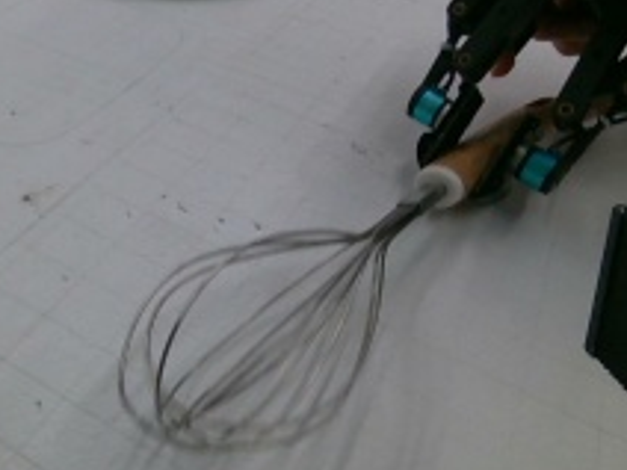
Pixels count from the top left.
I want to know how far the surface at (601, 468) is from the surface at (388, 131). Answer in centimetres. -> 17cm
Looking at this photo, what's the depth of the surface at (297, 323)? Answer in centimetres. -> 22cm
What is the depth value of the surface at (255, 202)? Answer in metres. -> 0.26m
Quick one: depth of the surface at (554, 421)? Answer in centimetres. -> 22cm
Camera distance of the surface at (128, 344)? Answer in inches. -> 8in
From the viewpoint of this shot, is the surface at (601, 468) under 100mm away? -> No
